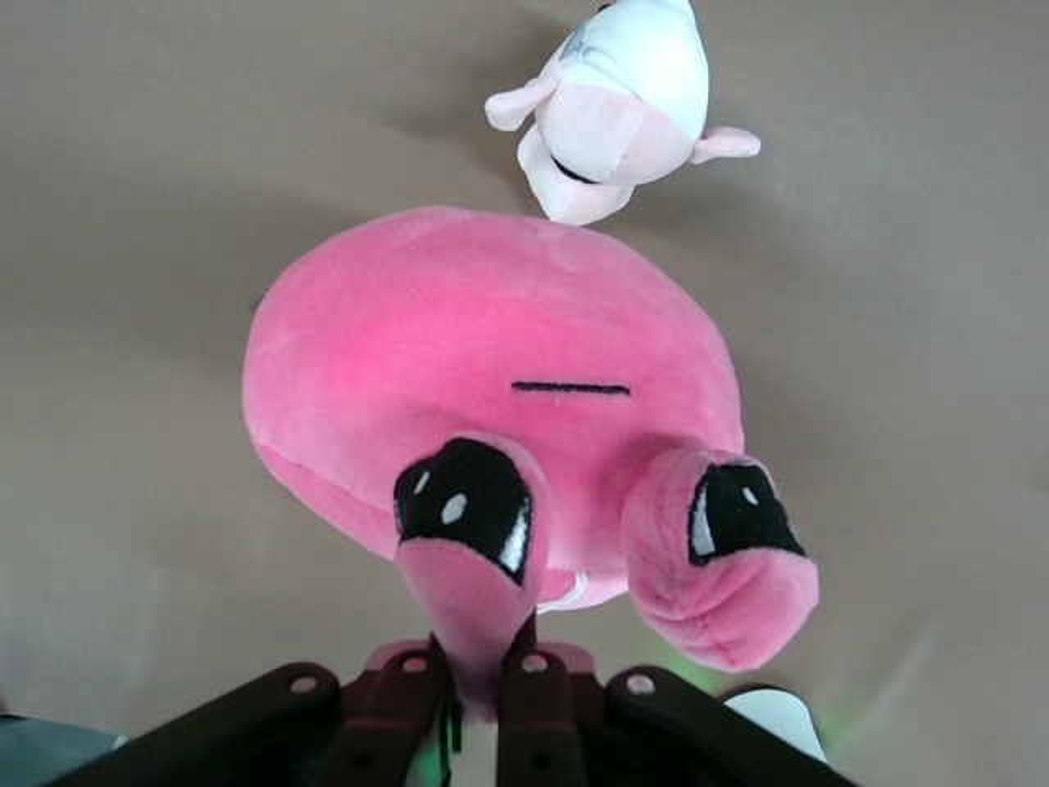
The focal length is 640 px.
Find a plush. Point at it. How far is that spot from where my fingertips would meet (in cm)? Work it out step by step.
Where the fingertips would meet: pixel (489, 640), depth ≈ 16.4 cm
Plush: pixel (489, 392), depth ≈ 17.1 cm
Forward = object depth − fingertip depth = 17.1 − 16.4 = 0.7 cm
Right of the fingertips ≈ 0.0 cm
Down from the fingertips ≈ -6.4 cm
Total distance = √(forward² + right² + down²) = √(0.7² + 0.0² + (-6.4)²) = 6.4 cm
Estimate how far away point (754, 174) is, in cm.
52.7
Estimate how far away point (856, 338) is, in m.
0.59
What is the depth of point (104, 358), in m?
0.53
